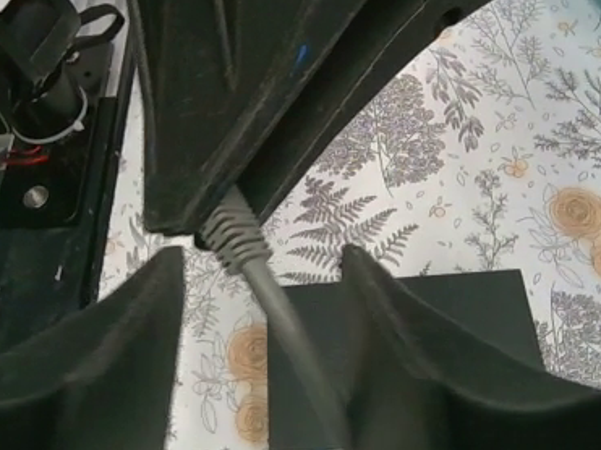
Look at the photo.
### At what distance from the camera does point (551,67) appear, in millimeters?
Roughly 506 mm.

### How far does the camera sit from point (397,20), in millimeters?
Roughly 141 mm.

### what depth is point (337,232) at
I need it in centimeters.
Roughly 45.2 cm.

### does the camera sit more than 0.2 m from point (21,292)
Yes.

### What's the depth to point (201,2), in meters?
Roughly 0.144 m.

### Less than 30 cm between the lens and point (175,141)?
Yes.

